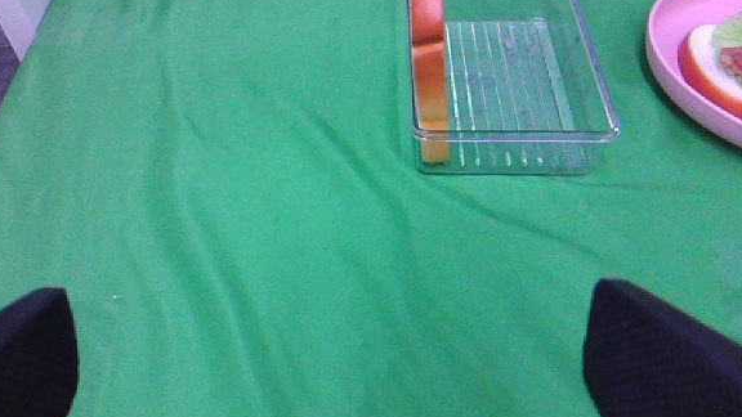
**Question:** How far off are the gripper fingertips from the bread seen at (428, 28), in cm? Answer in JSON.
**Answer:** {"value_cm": 29.1}

